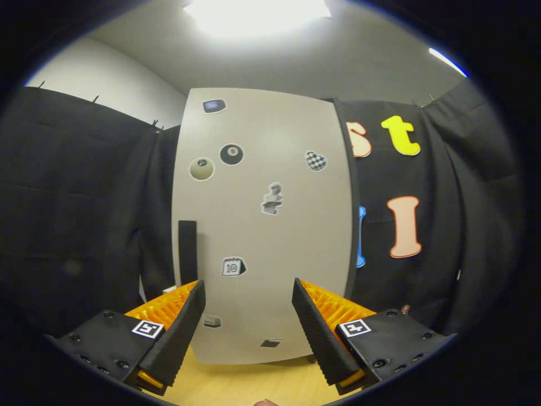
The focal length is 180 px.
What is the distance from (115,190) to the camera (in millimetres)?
748

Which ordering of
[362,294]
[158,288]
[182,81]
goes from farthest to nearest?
[182,81]
[158,288]
[362,294]

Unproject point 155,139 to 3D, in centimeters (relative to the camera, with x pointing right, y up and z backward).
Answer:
(-74.0, 49.4, -98.2)

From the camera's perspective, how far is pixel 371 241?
24.19 inches

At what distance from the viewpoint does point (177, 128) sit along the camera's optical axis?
3.120ft

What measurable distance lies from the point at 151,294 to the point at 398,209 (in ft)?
4.443

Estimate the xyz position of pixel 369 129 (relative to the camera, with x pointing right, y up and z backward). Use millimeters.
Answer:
(439, 367, -660)

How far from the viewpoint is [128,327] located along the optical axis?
48 millimetres

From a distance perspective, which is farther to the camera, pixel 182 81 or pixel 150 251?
pixel 182 81

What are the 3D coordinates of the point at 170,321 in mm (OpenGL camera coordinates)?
(-55, -77, -72)

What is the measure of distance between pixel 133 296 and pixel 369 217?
1287 mm

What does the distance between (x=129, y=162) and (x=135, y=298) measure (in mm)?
943

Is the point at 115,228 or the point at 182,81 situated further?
the point at 182,81

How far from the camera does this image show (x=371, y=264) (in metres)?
0.599

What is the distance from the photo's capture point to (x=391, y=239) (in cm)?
58.8

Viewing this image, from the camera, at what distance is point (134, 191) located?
0.867 meters

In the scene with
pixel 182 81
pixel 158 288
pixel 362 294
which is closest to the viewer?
pixel 362 294

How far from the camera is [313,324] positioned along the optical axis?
89 mm

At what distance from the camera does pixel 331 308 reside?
0.097 meters

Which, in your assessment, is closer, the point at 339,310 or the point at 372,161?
the point at 339,310

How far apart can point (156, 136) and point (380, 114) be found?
1310 millimetres

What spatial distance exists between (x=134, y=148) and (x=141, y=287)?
3.261 ft

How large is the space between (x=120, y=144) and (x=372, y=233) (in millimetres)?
1365
